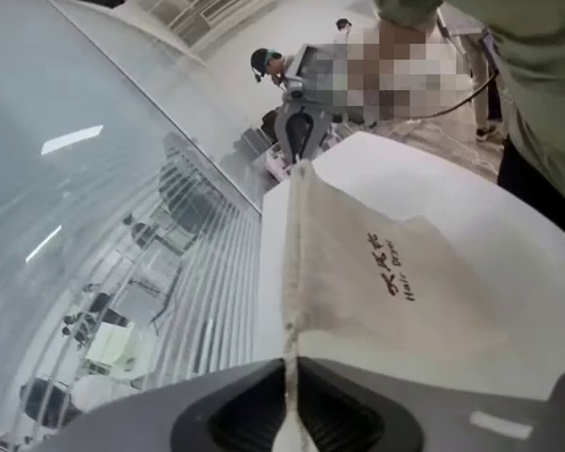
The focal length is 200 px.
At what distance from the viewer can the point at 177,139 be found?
0.68m

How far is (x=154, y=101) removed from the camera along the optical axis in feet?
2.21

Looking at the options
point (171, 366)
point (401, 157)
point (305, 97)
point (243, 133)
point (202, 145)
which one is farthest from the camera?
point (243, 133)

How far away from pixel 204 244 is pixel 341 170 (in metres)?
0.53

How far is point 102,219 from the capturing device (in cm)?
29.9

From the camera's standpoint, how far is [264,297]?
1.576 ft

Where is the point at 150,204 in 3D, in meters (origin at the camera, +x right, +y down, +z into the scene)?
(-0.303, -0.059, 0.422)

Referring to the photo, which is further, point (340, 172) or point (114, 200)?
point (340, 172)

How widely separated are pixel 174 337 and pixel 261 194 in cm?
93.5

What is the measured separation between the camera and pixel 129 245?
319mm

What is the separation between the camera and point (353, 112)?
0.32 meters

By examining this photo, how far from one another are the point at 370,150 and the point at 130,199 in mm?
732

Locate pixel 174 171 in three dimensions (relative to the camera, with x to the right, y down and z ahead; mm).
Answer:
(-323, -173, 571)

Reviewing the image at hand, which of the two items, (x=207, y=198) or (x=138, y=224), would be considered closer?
(x=138, y=224)

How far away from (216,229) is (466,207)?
599 mm

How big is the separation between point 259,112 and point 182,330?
417.2cm

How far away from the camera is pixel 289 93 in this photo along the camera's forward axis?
0.31 meters

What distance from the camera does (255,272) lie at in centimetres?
61.1

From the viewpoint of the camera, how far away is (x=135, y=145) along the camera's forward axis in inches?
19.01

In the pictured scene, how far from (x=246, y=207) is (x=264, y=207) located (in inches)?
5.95

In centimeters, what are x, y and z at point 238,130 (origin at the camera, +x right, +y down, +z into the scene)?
(-37.8, -83.5, 169.2)

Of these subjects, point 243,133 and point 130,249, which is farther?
point 243,133

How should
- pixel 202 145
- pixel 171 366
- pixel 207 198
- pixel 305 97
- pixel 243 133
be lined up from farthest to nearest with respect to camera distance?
pixel 243 133
pixel 202 145
pixel 207 198
pixel 305 97
pixel 171 366
